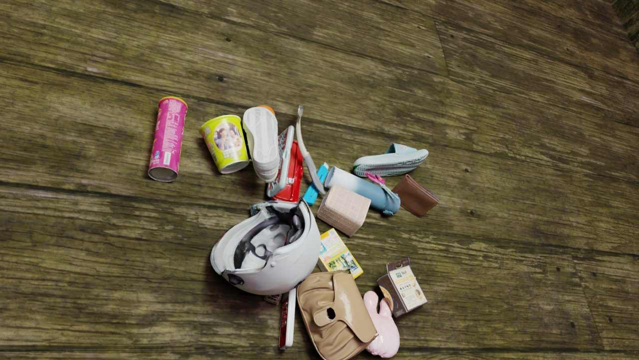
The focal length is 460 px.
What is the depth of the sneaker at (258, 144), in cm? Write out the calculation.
Opposite edges: (255, 106), (273, 180)
Physical size across the line of sight ~ 19.4 cm
Size in the image = sqrt((273 - 255)**2 + (180 - 106)**2) = 76 px
Distance = focal length * physical size / size in the image = 460 * 19.4 / 76 = 117.4 cm
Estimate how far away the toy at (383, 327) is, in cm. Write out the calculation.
Opposite edges: (373, 291), (376, 355)
Physical size across the line of sight ~ 15.8 cm
Size in the image = sqrt((376 - 373)**2 + (355 - 291)**2) = 64 px
Distance = focal length * physical size / size in the image = 460 * 15.8 / 64 = 113.6 cm
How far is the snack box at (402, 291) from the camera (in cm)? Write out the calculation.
Opposite edges: (389, 262), (412, 310)
Physical size across the line of sight ~ 13.5 cm
Size in the image = sqrt((412 - 389)**2 + (310 - 262)**2) = 53 px
Distance = focal length * physical size / size in the image = 460 * 13.5 / 53 = 117.2 cm
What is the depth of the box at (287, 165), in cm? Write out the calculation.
Opposite edges: (292, 126), (282, 200)
Physical size across the line of sight ~ 20.0 cm
Size in the image = sqrt((292 - 282)**2 + (200 - 126)**2) = 75 px
Distance = focal length * physical size / size in the image = 460 * 20.0 / 75 = 122.7 cm
